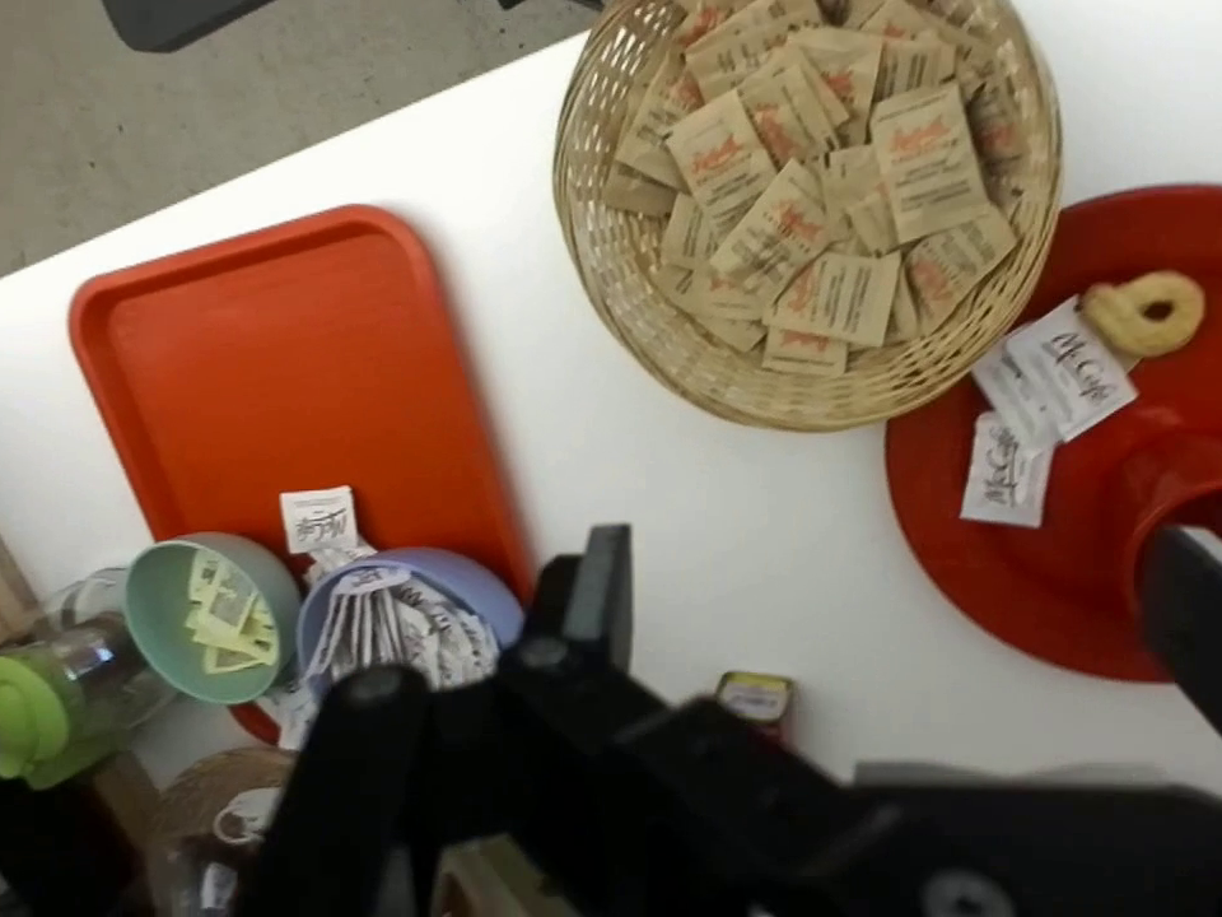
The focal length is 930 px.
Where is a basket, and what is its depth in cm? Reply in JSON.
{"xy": [713, 375], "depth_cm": 44.6}
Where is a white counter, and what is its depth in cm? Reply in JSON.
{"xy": [707, 508], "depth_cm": 55.6}
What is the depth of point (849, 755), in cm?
59.3
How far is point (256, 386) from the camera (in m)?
0.607
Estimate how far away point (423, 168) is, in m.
0.530
